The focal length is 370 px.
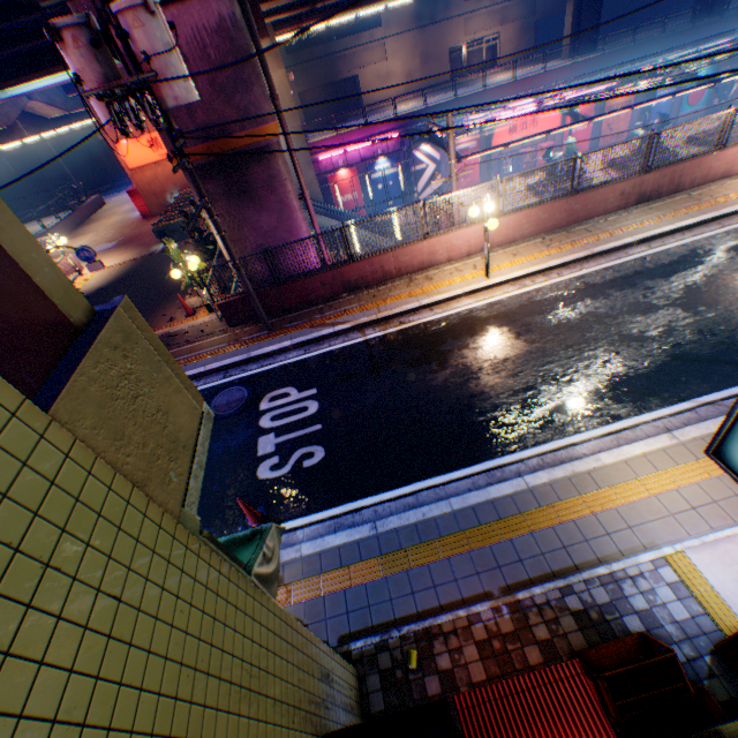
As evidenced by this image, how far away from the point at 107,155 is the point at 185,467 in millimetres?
57321

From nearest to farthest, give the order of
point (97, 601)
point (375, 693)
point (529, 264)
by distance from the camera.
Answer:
point (97, 601), point (375, 693), point (529, 264)

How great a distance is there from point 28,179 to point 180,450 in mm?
61467

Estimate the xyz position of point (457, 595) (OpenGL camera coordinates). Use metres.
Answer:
(1.31, -3.37, -5.48)

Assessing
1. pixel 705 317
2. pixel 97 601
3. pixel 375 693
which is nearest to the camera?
pixel 97 601

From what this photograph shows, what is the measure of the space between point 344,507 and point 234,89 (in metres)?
11.2

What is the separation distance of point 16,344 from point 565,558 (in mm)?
6735

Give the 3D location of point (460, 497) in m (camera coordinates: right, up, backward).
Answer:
(1.63, -2.29, -6.57)

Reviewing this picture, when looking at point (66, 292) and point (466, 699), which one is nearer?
point (66, 292)

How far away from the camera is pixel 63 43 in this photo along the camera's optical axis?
6.66 meters

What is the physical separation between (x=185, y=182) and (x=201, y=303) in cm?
1730

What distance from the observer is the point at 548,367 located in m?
8.62

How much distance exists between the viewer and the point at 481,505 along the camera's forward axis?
21.0 ft

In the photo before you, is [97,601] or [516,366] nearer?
[97,601]

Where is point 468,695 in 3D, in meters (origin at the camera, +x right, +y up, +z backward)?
(0.84, -2.77, -3.12)

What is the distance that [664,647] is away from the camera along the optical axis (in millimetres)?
4176

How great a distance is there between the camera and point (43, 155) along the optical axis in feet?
140

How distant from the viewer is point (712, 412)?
6910 mm

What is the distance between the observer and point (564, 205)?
12.3m

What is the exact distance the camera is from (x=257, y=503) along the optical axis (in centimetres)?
767

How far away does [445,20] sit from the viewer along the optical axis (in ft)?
139

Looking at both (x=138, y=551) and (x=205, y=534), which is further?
(x=205, y=534)

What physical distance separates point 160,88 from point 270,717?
9.87 meters
